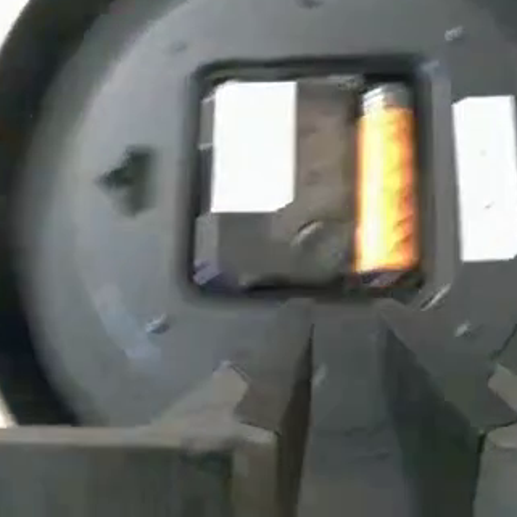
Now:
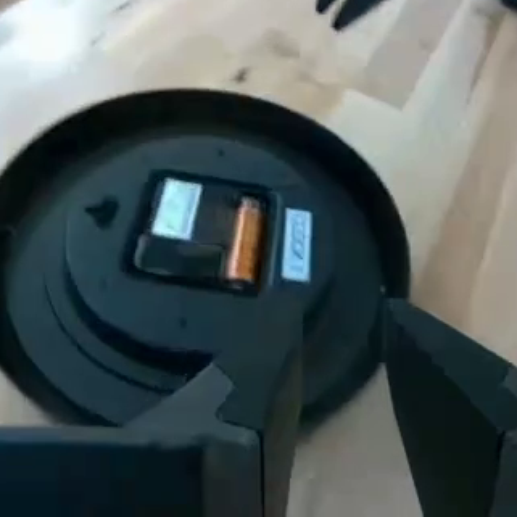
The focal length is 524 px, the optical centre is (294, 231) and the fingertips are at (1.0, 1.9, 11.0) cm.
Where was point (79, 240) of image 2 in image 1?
[101, 248]
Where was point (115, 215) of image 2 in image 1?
[148, 181]
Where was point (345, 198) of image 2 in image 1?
out of view
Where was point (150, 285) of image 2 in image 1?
[234, 313]
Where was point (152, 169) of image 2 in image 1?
[190, 69]
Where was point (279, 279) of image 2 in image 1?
[457, 259]
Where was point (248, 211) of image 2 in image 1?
[382, 119]
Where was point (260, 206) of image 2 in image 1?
[403, 103]
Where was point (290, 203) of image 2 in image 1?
[464, 85]
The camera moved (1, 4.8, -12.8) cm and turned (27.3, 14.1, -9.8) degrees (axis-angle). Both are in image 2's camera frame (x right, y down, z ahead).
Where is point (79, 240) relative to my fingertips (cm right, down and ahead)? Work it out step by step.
Match in image 1: (101, 248)
Lens distortion: small
With the camera's turn undone = (101, 248) rotated by (-27.3, -14.1, 9.8) degrees = (-132, 488)
Parallax in y = 488 - 240 = 248 px
Pixels from centre = 488 - 231 = 257 px
Depth = (focal length · move down - pixels from centre · move ahead) / parallax = (524 · 4.8 - 257 · (-12.8)) / 248 = (2515.2 - (-3289.6)) / 248 = 5804.8 / 248 = 23.4 cm
Right of the camera = (x - centre x) · depth / focal length = (79 - 294) · 23.4 / 524 = -9.6 cm
Down from the camera = (y - centre y) · depth / focal length = (240 - 231) · 23.4 / 524 = 0.4 cm
From the fingertips = (right, down, depth) - fingertips = (-9.6, 0.4, 23.4) - (1.0, 1.9, 11.0) = (-10.6, -1.5, 12.4) cm
Between the fingers? no
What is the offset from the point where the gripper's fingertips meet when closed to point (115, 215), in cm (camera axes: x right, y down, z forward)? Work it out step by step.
Match in image 1: (148, 181)
Lens distortion: small
With the camera's turn undone = (148, 181) rotated by (-27.3, -14.1, 9.8) degrees = (-32, 407)
Parallax in y = 407 - 215 = 192 px
Pixels from centre = 407 - 231 = 176 px
Depth = (focal length · move down - pixels from centre · move ahead) / parallax = (524 · 4.8 - 176 · (-12.8)) / 192 = (2515.2 - (-2252.8)) / 192 = 4768 / 192 = 24.8 cm
Right of the camera = (x - centre x) · depth / focal length = (115 - 294) · 24.8 / 524 = -8.5 cm
Down from the camera = (y - centre y) · depth / focal length = (215 - 231) · 24.8 / 524 = -0.8 cm
From the fingertips = (right, down, depth) - fingertips = (-8.5, -0.8, 24.8) - (1.0, 1.9, 11.0) = (-9.5, -2.7, 13.8) cm
Between the fingers? no
